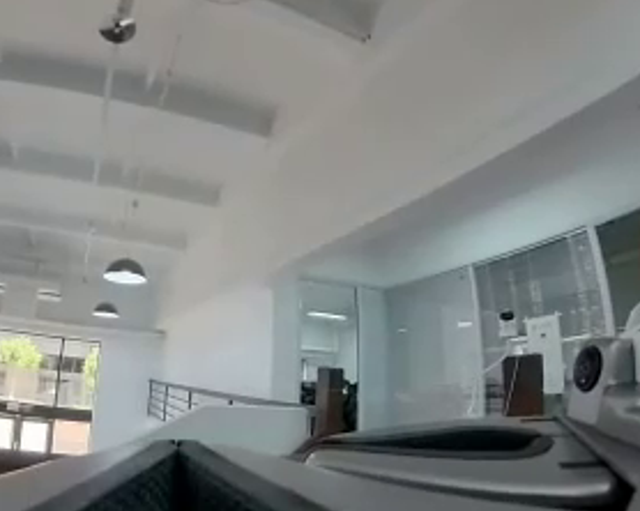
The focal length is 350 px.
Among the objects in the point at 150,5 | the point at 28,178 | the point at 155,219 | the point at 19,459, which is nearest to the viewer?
the point at 19,459

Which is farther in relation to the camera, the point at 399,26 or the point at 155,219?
the point at 155,219

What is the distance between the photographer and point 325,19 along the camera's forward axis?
2337 mm

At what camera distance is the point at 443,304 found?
13.789 ft

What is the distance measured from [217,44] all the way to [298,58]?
0.701 metres

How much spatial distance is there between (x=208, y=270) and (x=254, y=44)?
293.5cm

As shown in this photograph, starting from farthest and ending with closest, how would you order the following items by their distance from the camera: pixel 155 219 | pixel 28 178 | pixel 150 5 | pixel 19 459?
pixel 155 219, pixel 28 178, pixel 150 5, pixel 19 459

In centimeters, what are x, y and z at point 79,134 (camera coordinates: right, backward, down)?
(-260.0, -318.9, -147.2)

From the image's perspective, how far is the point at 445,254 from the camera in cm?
366.6

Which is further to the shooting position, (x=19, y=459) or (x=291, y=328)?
(x=291, y=328)

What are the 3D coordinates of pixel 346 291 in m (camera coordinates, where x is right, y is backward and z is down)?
(0.348, -4.699, 0.458)

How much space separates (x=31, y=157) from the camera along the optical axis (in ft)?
10.550

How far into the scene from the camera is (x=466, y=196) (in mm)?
2289

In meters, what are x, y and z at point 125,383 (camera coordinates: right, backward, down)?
(-3.233, -5.111, 2.276)

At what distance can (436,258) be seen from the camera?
12.492 ft

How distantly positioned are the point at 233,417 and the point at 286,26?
2908 mm

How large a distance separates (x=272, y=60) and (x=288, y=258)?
1.764 m

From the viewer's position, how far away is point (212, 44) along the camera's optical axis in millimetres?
2615

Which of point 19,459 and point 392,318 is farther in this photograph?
point 392,318

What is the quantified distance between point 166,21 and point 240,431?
308.8 cm

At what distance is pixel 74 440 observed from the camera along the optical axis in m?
4.416

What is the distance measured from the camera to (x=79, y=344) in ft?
15.989

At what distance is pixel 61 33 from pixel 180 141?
173.9 cm
